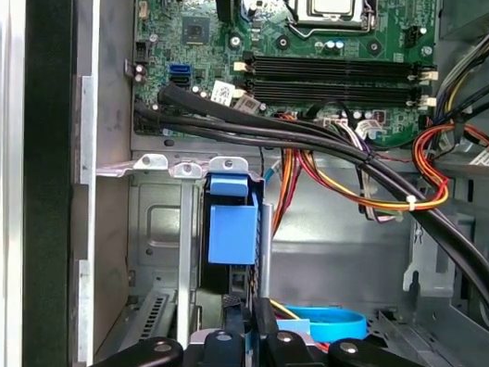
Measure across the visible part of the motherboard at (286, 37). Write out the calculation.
Physical span ≈ 24.4 cm
Edge pixels: (136, 32), (434, 43)
Span in the image = sqrt((434 - 136)^2 + (43 - 32)^2) = 298 px
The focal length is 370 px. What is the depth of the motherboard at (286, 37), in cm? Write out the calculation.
Distance from the camera = focal length * physical span / span in the image = 370 * 24.4 / 298 = 30.3 cm
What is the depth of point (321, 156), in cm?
31.7
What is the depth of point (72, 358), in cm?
15.2
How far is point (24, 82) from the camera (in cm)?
14.2
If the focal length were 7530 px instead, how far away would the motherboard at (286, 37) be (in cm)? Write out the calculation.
Distance from the camera = focal length * physical span / span in the image = 7530 * 24.4 / 298 = 616.6 cm
